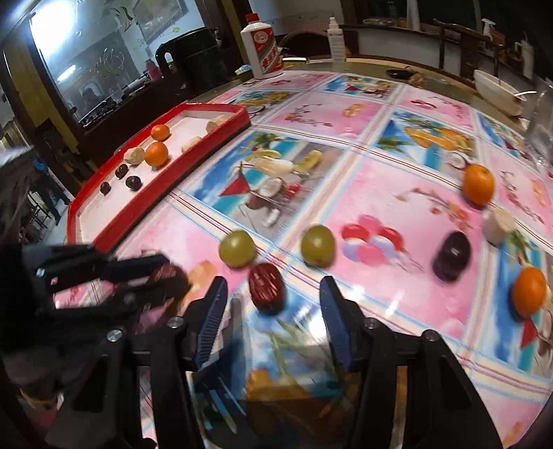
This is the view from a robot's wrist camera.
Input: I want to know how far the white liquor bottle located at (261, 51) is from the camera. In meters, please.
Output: 0.381
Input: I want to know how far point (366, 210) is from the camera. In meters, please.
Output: 0.155
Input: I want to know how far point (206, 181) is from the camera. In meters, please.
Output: 0.220
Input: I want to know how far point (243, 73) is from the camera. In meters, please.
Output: 0.485
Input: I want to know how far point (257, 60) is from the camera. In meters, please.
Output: 0.404
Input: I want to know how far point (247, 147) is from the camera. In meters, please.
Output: 0.244
